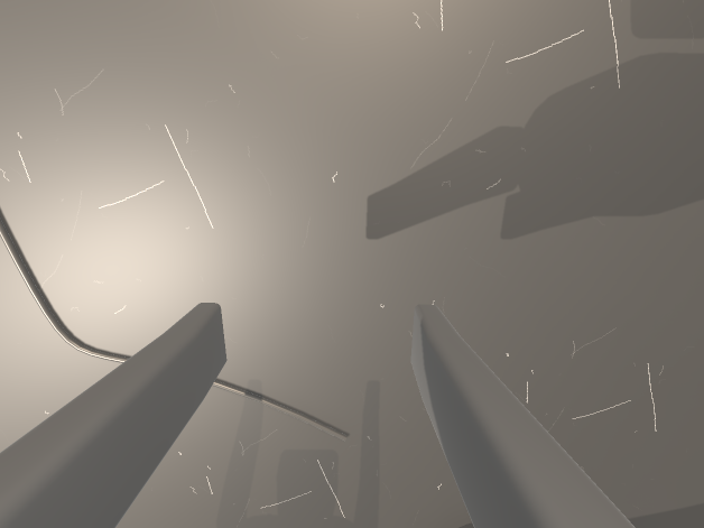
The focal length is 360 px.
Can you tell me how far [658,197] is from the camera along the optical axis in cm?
20.0

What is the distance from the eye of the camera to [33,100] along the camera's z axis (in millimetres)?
179

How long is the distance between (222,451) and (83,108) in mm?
220

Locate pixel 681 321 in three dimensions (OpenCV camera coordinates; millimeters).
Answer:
(206, 36, 222)

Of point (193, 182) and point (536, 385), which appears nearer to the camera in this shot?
point (193, 182)

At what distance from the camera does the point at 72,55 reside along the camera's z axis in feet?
0.570

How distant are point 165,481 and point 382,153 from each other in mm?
263

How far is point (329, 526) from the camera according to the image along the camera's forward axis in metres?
0.262

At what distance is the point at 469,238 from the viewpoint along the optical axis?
0.204 m

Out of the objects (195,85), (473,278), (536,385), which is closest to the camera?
(195,85)

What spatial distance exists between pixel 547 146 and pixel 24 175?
279mm

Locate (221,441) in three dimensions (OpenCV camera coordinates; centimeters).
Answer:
(-8.8, 11.9, 23.9)

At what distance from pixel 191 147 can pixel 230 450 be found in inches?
7.68

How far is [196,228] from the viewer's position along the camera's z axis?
0.198 metres

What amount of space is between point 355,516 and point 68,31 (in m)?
0.339

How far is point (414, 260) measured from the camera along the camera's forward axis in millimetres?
207

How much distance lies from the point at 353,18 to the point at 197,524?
339mm

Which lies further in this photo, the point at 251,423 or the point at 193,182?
the point at 251,423

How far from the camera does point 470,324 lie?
219mm

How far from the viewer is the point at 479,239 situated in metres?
0.204

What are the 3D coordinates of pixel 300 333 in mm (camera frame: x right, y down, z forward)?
(-31, 42, 218)

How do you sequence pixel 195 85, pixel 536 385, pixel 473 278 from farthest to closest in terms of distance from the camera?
pixel 536 385 > pixel 473 278 > pixel 195 85
